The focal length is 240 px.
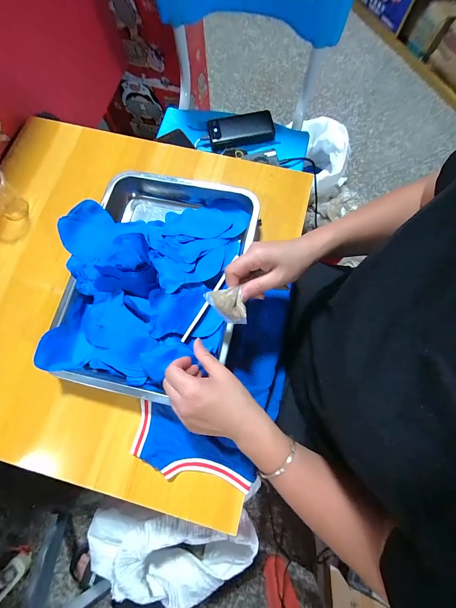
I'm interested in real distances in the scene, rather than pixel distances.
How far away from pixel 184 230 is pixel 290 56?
8.089 ft

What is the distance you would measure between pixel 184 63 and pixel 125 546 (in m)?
1.16

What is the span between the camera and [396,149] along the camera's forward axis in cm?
153.2

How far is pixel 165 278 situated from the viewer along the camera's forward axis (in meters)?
0.37

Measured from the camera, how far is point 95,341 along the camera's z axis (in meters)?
0.38

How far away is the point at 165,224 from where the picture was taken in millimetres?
438

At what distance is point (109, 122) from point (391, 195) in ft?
4.46

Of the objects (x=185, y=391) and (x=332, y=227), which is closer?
(x=185, y=391)

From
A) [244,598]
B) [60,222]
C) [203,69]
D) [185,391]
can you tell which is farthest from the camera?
[203,69]

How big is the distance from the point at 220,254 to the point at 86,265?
21.8 centimetres

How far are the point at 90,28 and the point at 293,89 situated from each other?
4.376ft

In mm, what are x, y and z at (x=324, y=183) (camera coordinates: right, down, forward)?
(350, -441, 892)

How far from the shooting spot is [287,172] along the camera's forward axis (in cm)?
48.5

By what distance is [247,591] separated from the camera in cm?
75.5

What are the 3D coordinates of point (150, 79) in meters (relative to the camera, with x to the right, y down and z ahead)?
(-0.305, -0.881, 0.959)

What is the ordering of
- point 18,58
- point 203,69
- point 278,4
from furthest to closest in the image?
point 203,69 → point 18,58 → point 278,4

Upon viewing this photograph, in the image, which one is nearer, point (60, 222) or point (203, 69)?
point (60, 222)

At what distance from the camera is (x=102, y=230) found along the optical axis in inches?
16.23

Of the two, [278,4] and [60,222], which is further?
[278,4]

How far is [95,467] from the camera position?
1.173 feet

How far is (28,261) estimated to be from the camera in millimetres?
468

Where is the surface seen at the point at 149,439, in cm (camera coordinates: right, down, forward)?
(-11.6, 19.9, 35.9)

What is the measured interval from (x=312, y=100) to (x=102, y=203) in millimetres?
1868
